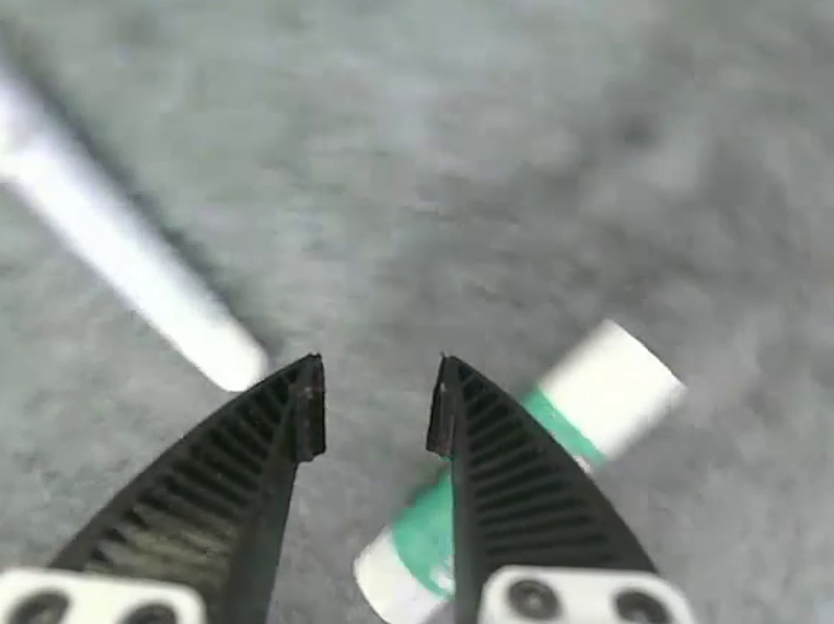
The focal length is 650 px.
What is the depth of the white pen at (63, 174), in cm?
14.4
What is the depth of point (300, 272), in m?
0.147
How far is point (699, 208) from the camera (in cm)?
14.6
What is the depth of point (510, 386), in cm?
15.6
